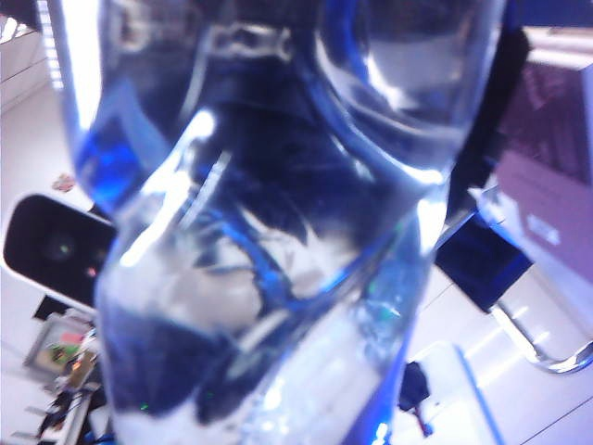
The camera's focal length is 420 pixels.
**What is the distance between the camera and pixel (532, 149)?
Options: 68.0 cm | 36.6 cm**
36.6 cm

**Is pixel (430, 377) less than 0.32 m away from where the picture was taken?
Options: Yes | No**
No

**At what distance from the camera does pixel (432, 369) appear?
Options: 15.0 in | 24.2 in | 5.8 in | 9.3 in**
24.2 in

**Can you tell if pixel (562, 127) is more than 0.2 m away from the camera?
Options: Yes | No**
Yes

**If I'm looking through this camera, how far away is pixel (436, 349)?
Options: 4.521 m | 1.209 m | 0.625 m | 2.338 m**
0.625 m

